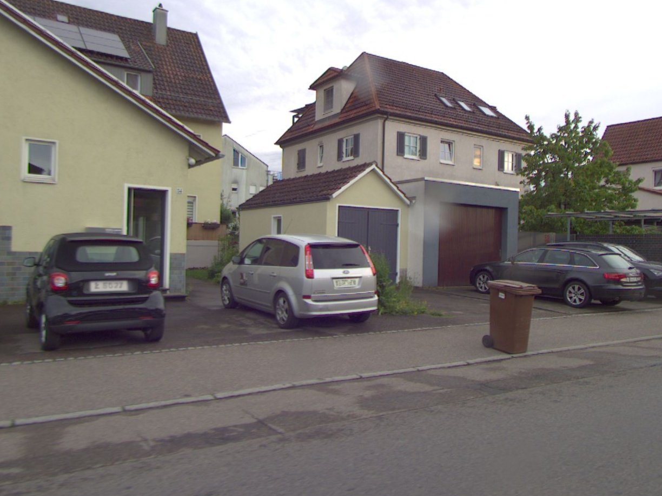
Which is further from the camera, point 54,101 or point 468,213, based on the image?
point 468,213

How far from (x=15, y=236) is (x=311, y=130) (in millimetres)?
20861

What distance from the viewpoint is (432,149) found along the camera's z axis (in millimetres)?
27526

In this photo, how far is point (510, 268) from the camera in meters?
14.9

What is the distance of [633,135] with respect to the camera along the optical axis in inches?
1533

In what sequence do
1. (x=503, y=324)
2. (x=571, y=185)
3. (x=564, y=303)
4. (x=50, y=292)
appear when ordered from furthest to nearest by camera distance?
(x=571, y=185)
(x=564, y=303)
(x=503, y=324)
(x=50, y=292)

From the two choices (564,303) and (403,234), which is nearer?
(564,303)

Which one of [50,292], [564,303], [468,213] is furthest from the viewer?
[468,213]

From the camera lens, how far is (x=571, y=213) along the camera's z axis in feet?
79.7

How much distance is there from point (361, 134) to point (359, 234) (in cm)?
1163

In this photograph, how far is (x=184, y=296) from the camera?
493 inches

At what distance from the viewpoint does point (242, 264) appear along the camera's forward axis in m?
10.7

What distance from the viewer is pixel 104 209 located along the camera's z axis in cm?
1189

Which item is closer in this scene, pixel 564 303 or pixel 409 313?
pixel 409 313

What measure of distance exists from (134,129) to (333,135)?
679 inches

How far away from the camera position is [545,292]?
15523mm

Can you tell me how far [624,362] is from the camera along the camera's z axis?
7446 millimetres

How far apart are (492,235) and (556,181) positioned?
23.7 feet

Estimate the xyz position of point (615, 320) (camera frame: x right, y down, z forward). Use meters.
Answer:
(5.94, 1.46, 11.35)

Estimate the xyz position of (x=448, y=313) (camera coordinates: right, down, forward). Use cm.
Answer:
(239, 129, 1095)

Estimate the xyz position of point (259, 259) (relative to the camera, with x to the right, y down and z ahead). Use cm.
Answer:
(-139, 21, 1027)

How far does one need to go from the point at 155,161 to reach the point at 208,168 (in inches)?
481

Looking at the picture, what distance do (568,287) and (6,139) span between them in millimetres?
13328
